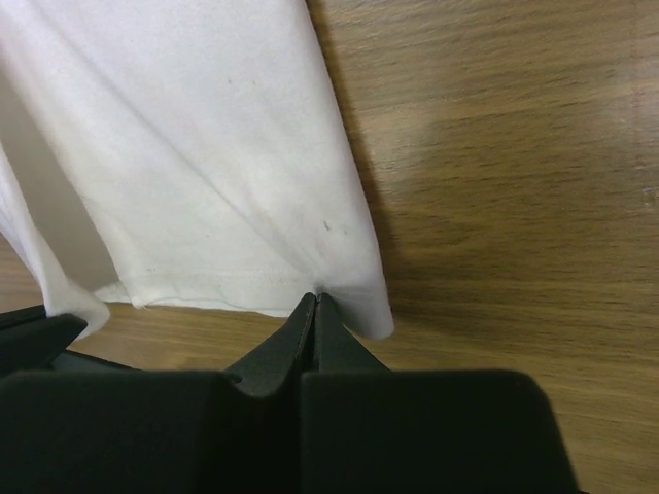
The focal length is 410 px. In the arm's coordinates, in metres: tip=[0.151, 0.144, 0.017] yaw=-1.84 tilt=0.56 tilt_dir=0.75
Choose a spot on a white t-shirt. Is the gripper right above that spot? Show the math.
White t-shirt: pixel (179, 172)
Spot straight below the gripper: (323, 294)
Gap right in the picture ≈ -0.058 m
Gap up in the picture ≈ 0.040 m
Picture right, in the arm's axes = (cos(yaw), sin(yaw)) = (cos(-1.84), sin(-1.84)) = (-0.266, -0.964)
Picture up, in the arm's axes = (-sin(yaw), cos(yaw)) = (0.964, -0.266)
Move = gap right × picture right + gap up × picture up = -0.058 × (-0.266, -0.964) + 0.040 × (0.964, -0.266) = (0.054, 0.045) m
Goal = tip + move = (0.151, 0.144) + (0.054, 0.045) = (0.205, 0.189) m
Distance to move = √(0.054² + 0.045²) = 0.070 m
Lined up (within 0.02 m)? 0.070 ≥ 0.02, so no
